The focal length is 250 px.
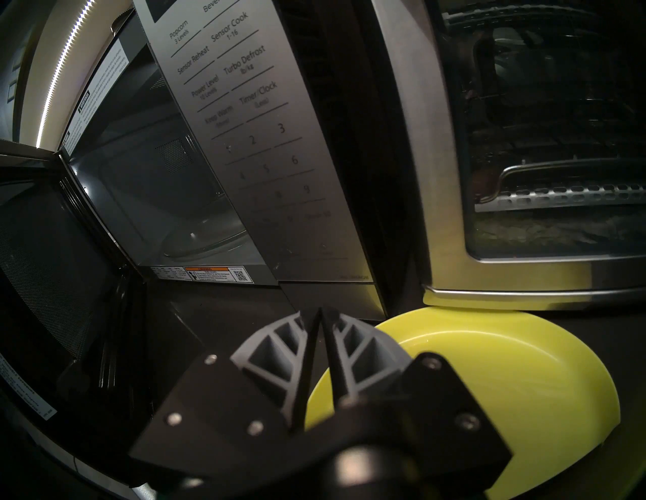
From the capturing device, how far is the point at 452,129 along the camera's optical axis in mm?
96

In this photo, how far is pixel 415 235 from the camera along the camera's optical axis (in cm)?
13.8

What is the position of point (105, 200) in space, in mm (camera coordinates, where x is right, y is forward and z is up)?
(-394, 395, 81)

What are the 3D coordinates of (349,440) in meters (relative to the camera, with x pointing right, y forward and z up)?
(0.006, 0.047, -0.042)

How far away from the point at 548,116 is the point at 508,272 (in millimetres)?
77

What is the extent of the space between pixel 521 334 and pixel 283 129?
0.191 metres

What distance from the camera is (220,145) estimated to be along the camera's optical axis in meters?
0.143

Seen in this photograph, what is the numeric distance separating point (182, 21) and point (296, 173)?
4.03 inches

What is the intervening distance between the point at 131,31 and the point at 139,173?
37.4cm

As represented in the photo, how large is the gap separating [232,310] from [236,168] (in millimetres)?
202

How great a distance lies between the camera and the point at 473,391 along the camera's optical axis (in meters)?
0.135

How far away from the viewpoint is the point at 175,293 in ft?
1.264

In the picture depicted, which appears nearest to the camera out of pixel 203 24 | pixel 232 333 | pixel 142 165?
pixel 203 24

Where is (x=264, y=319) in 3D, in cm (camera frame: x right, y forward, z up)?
(-5.9, 26.0, -8.1)

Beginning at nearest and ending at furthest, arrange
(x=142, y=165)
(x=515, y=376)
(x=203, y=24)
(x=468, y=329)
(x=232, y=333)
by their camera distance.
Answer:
(x=203, y=24) → (x=515, y=376) → (x=468, y=329) → (x=232, y=333) → (x=142, y=165)

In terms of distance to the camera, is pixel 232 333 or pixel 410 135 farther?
pixel 232 333

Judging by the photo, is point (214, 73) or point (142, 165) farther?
point (142, 165)

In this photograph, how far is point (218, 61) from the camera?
0.111m

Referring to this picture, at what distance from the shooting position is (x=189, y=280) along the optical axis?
1.230 feet

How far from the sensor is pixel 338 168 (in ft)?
0.410

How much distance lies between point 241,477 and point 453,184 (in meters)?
0.126

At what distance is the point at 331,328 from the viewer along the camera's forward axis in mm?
98

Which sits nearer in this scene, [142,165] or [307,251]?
[307,251]
